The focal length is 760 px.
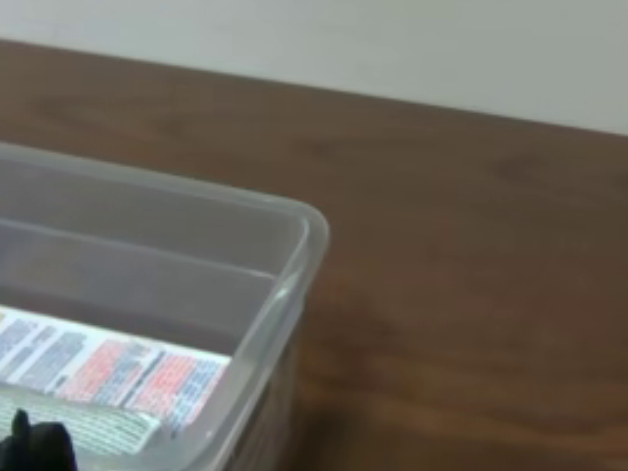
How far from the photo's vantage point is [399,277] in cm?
41.3

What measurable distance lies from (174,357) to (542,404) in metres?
0.160

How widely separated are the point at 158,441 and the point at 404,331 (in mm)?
154

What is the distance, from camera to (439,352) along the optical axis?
36.2cm

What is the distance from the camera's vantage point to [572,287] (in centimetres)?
40.7

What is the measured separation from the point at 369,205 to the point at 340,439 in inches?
7.38

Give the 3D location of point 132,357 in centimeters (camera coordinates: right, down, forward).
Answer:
(-6.8, 4.7, 31.4)

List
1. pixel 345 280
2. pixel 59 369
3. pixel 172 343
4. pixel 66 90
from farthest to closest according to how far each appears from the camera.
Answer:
pixel 66 90, pixel 345 280, pixel 172 343, pixel 59 369

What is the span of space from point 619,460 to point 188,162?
323 mm

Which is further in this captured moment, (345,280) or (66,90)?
(66,90)

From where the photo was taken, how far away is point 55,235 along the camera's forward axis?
323 millimetres

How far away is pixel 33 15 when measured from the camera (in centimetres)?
65.8

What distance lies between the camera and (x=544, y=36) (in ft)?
1.792

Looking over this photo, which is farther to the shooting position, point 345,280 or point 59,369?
point 345,280

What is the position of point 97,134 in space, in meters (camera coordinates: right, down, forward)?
(-0.140, -0.068, 0.537)

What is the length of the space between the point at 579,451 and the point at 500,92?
0.339 meters

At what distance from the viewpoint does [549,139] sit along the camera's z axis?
1.842ft

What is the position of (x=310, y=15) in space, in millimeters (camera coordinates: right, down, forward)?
(-1, -169, 588)

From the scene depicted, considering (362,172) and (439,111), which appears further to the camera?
(439,111)

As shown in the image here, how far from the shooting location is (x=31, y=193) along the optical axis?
12.40 inches

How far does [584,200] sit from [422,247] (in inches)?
5.17

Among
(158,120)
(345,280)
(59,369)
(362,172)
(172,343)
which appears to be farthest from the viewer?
(158,120)

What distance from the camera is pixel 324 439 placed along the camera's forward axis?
0.318 metres
